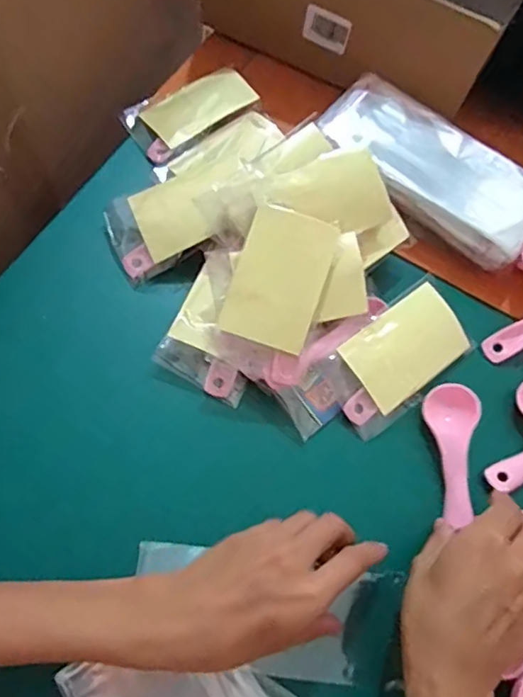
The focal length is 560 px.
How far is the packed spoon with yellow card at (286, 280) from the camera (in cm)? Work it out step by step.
Edge pixels: (301, 214), (256, 345)
True size ≈ 9.6 cm
Size in the image = √((301 - 256)² + (345 - 214)²) = 139 px
Distance = focal length × true size / size in the image = 560 × 9.6 / 139 = 38.7 cm
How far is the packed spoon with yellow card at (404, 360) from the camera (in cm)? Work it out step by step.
Edge pixels: (340, 405), (455, 314)
True size ≈ 10.9 cm
Size in the image = √((455 - 340)² + (405 - 314)²) = 147 px
Distance = focal length × true size / size in the image = 560 × 10.9 / 147 = 41.5 cm
